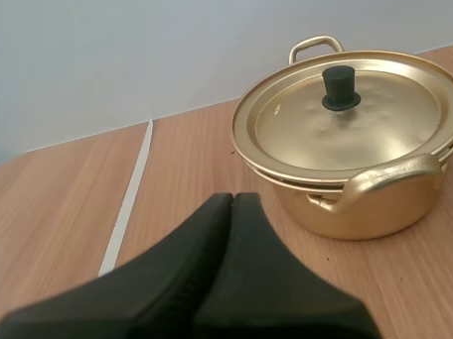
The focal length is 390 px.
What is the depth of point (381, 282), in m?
0.244
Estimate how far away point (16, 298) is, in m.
0.299
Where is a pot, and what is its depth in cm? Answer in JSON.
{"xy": [354, 132], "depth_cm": 25.7}
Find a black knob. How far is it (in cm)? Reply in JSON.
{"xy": [340, 97], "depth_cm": 27.5}
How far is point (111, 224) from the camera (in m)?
0.349
